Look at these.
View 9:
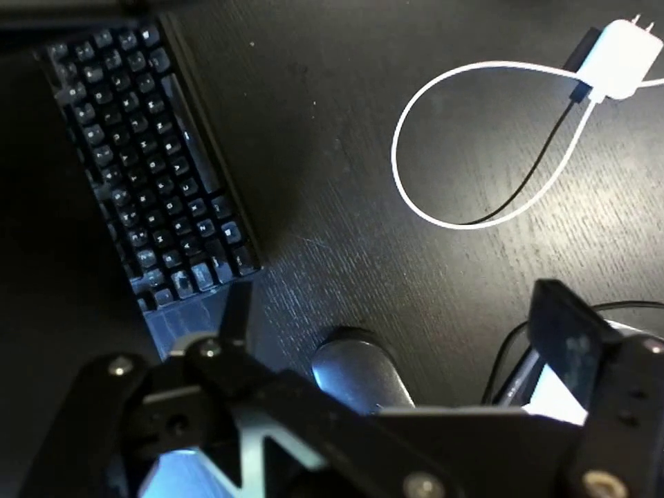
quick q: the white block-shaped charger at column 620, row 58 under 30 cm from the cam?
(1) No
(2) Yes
(1)
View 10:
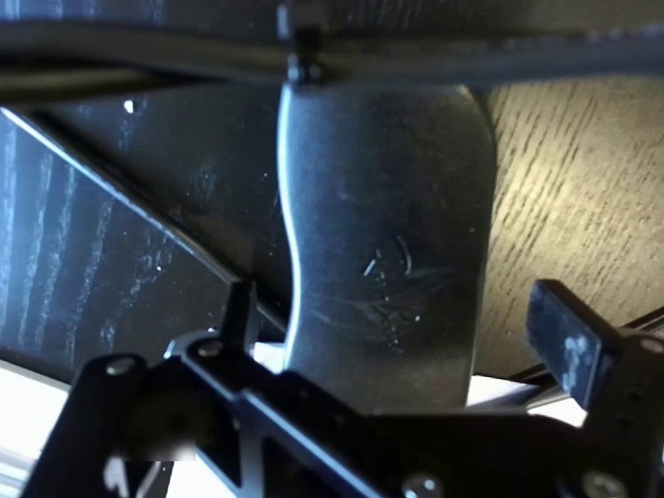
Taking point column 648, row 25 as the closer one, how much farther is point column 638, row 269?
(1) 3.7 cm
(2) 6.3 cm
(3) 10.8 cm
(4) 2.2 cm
(1)
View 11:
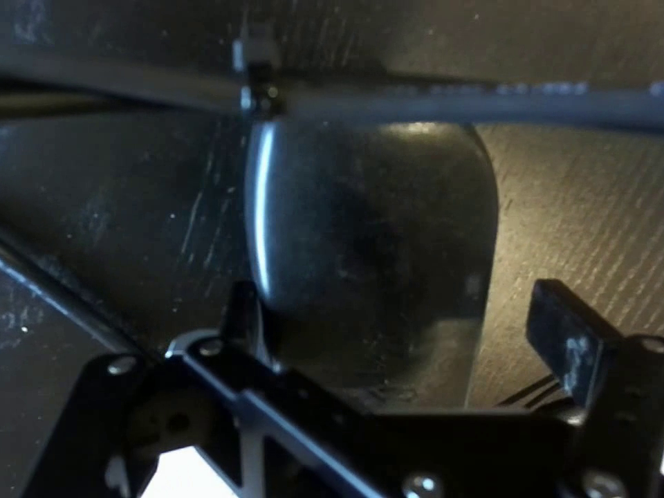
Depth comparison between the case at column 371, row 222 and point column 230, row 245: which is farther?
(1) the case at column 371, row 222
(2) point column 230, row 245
(2)
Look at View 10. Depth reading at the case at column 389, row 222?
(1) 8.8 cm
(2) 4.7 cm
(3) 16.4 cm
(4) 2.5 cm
(3)
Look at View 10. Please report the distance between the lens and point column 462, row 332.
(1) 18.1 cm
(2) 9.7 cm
(1)
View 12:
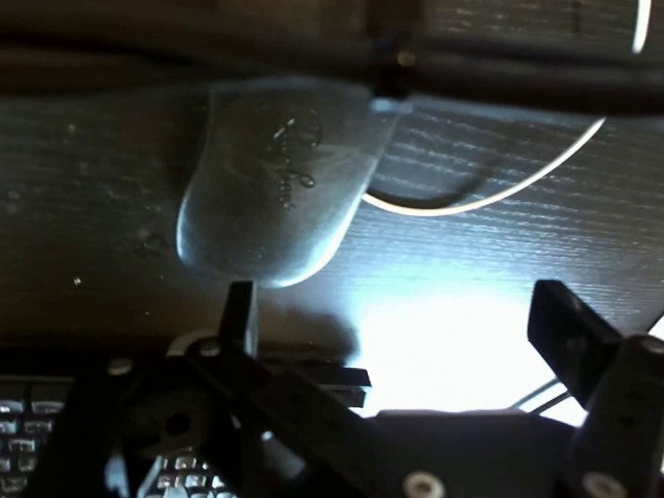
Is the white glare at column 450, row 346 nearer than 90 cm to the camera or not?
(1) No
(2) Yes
(2)
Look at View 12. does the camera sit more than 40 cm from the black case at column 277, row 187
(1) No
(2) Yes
(1)
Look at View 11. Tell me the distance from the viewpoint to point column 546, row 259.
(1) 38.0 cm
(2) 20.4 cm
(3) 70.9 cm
(2)
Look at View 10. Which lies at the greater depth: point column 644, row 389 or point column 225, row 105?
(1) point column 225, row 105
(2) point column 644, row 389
(1)
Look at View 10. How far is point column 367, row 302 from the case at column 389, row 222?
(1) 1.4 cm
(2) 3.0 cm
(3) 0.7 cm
(2)
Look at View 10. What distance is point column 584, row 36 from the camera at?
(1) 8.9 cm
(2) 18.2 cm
(2)
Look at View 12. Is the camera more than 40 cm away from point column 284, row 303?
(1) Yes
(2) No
(2)
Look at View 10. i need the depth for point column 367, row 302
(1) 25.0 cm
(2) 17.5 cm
(2)
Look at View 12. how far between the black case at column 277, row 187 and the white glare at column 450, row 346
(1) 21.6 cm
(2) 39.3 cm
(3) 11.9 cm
(1)
